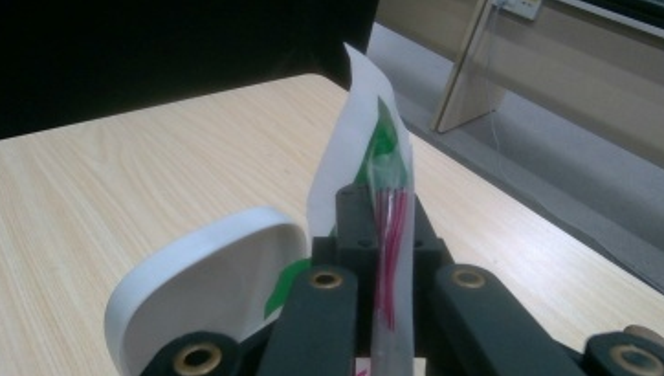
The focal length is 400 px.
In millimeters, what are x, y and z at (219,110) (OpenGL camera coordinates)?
(-144, 98, -509)

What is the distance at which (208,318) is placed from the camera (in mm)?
136

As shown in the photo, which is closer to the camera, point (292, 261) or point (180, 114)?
point (292, 261)

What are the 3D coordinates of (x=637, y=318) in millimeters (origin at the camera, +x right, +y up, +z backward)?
(286, -122, -369)

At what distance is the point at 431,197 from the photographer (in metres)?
0.452

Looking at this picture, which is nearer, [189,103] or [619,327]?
[619,327]

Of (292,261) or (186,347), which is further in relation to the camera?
(292,261)

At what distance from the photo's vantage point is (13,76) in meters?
0.758

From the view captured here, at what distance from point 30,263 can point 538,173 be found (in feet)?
6.164

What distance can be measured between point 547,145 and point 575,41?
29.61 inches

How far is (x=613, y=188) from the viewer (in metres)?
1.801

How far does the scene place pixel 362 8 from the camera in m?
1.209

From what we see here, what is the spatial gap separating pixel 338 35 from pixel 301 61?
147 millimetres

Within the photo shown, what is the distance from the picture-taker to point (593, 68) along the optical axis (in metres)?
1.334

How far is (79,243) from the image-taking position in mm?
325

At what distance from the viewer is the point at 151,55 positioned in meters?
0.933

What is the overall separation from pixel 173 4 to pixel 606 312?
98.2cm
